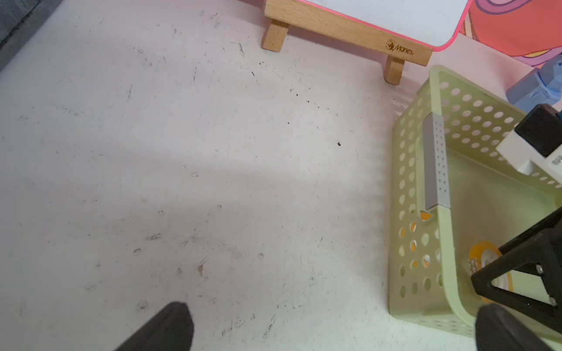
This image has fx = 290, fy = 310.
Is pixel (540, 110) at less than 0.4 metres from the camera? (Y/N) Y
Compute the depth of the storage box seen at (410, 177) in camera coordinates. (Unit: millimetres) About 244 millimetres
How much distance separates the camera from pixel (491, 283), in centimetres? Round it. About 23 centimetres
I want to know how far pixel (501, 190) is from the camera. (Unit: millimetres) About 323 millimetres
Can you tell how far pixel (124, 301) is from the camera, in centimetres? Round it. About 19 centimetres
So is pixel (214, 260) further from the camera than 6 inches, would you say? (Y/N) Y
